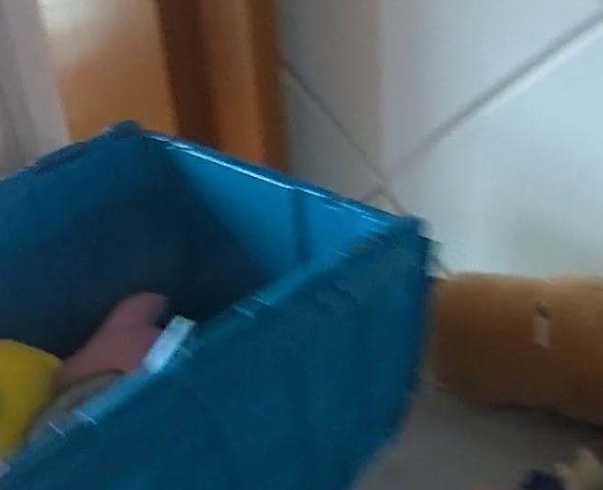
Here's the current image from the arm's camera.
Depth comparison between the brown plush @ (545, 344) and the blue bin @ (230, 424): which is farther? The brown plush.
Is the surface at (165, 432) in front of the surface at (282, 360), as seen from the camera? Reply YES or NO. YES.
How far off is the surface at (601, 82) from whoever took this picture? 566 mm.
